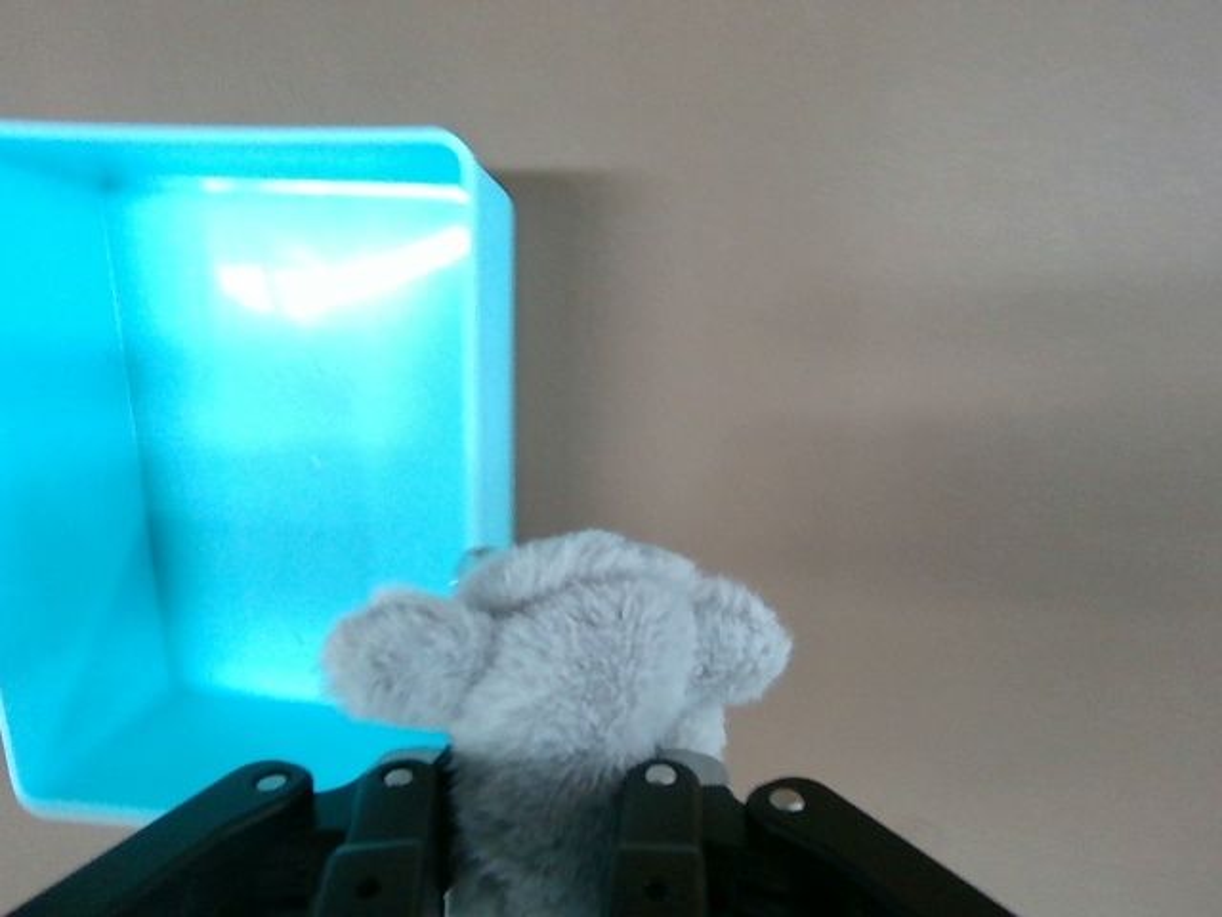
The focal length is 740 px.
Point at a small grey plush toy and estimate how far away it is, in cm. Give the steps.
Position in the image: (583, 654)
Opposite edges: (454, 772), (768, 609)
Apparent size = √((768 − 454)² + (772 − 609)²) = 354 px
Real size ≈ 6.5 cm
Depth = focal length × real size / apparent size = 740 × 6.5 / 354 = 13.6 cm
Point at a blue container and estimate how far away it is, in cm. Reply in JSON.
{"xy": [256, 323], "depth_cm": 40.1}
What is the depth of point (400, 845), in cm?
9.5
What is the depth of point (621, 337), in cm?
38.3
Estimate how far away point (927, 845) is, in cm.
44.8
